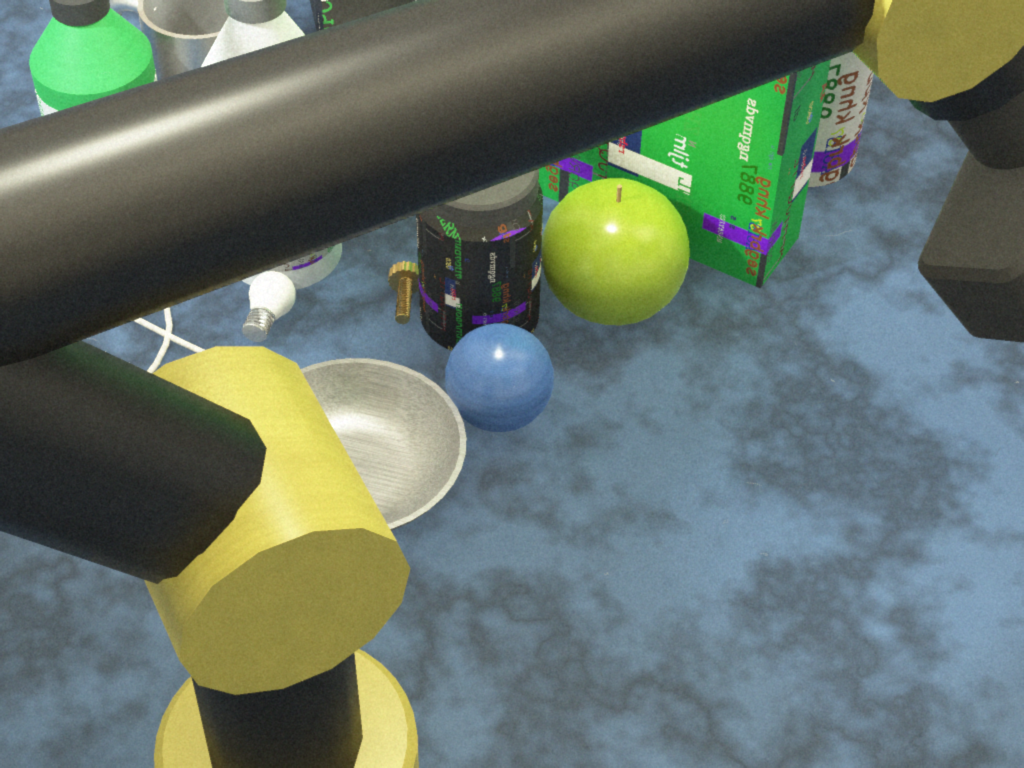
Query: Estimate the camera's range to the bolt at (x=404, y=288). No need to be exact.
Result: 953 millimeters
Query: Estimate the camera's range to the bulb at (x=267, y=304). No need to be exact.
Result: 935 millimeters
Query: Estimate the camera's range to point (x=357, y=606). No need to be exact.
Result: 618 millimeters
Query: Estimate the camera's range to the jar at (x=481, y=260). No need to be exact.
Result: 878 millimeters
